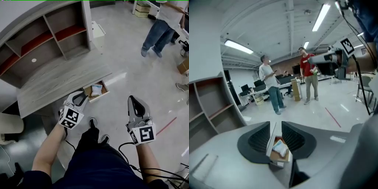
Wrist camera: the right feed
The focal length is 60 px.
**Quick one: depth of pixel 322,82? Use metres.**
3.721

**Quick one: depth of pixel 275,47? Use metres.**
2.602

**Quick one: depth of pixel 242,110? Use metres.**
2.841

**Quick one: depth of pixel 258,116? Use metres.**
1.913

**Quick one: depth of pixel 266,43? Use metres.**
2.022

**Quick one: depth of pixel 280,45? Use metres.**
2.536

